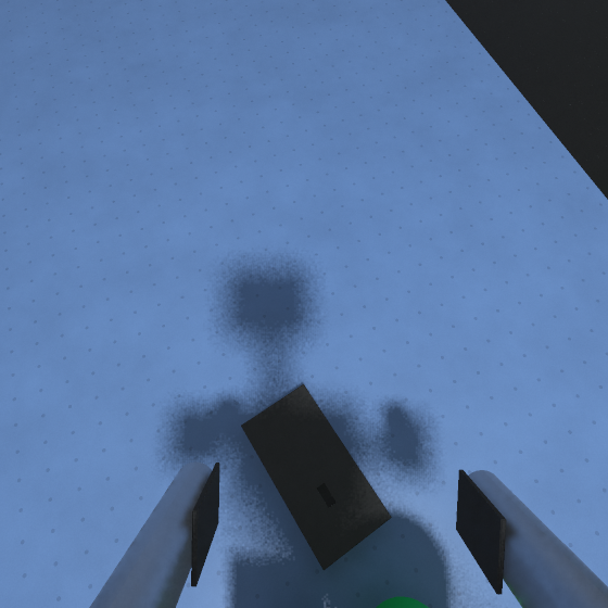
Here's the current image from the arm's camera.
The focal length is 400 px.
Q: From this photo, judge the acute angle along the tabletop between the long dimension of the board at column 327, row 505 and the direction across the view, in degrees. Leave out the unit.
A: 57
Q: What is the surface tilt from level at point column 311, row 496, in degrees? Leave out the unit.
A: 0
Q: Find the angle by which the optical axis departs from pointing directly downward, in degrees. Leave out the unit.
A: 23
